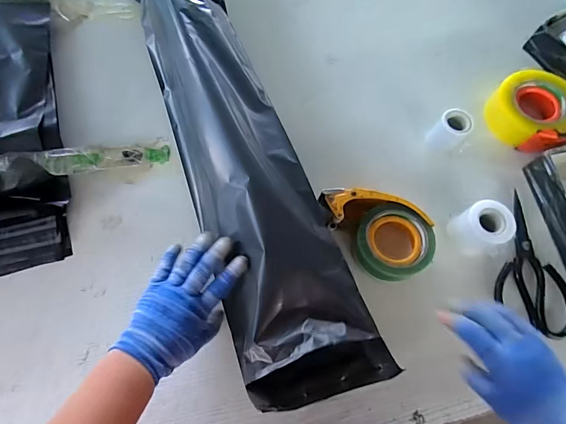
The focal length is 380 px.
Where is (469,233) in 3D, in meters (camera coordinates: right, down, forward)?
(0.250, 0.029, 0.532)

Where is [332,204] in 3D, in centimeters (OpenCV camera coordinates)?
(6.5, -1.0, 51.5)

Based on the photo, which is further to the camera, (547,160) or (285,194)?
(547,160)

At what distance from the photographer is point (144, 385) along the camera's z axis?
1.265 ft

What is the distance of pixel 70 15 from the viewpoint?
0.614 m

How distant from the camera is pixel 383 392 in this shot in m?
0.498

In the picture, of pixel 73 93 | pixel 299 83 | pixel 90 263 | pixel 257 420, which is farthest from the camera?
pixel 299 83

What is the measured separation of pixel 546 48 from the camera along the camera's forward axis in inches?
25.48

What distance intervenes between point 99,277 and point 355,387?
36.9 cm

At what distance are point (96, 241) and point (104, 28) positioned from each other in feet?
1.184

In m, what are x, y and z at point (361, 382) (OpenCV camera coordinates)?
(0.095, 0.208, 0.469)

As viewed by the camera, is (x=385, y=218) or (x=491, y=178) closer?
(x=385, y=218)

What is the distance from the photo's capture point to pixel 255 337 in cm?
42.9

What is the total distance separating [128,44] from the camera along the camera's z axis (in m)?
0.609

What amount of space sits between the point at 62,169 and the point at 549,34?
77.6 cm

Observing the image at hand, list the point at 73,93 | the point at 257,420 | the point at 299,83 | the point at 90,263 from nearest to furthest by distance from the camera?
1. the point at 257,420
2. the point at 90,263
3. the point at 73,93
4. the point at 299,83

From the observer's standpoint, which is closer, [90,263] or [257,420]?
[257,420]

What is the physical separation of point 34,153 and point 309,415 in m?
0.526

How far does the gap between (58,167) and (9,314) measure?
21.1cm

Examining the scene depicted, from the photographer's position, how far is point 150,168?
0.569 metres

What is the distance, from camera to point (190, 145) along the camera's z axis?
0.540m

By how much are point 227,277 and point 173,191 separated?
18.1cm

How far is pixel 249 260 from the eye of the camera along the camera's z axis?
461 mm
